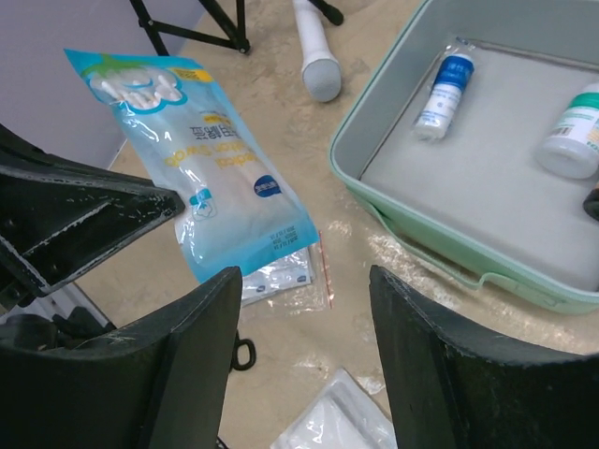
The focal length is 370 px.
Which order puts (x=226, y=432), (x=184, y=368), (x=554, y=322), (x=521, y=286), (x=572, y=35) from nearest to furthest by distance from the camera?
(x=184, y=368) < (x=521, y=286) < (x=554, y=322) < (x=572, y=35) < (x=226, y=432)

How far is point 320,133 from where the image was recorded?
0.454 metres

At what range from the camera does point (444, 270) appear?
0.325 meters

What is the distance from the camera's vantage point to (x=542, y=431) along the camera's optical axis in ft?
0.152

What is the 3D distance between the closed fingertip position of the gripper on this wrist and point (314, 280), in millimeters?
252

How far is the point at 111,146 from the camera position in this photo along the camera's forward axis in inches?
26.53

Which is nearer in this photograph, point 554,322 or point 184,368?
point 184,368

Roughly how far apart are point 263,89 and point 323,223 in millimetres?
233

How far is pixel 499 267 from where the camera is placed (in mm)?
260

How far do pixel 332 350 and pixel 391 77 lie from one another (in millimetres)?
274

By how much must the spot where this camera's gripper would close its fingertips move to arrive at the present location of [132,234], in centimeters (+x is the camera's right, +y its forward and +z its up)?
(-9.3, 5.0, 1.6)

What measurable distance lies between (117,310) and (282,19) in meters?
0.487

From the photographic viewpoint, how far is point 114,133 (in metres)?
0.669

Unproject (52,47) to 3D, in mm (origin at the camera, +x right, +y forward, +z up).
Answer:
(-385, 551, 278)

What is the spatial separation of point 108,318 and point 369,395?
378mm

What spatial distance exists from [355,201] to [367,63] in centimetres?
18.5

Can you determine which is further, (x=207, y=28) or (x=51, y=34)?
(x=207, y=28)

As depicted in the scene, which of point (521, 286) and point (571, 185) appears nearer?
point (521, 286)

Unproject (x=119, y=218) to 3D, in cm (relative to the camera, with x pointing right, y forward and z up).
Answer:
(-10.0, 19.6, 0.6)

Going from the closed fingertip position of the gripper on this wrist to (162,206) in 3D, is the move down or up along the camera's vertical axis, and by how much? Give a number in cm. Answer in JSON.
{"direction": "up", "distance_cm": 3.1}

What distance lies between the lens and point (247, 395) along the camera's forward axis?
391mm

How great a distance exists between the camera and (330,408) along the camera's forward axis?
34.3 cm

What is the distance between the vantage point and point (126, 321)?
0.494 m

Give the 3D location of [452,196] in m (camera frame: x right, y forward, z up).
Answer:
(0.140, 0.353, 0.032)

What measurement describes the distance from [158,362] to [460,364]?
2.14 inches

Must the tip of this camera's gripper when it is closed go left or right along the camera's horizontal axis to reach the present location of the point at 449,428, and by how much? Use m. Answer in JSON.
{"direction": "right", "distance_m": 0.028}

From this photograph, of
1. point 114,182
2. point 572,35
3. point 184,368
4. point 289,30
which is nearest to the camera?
point 184,368
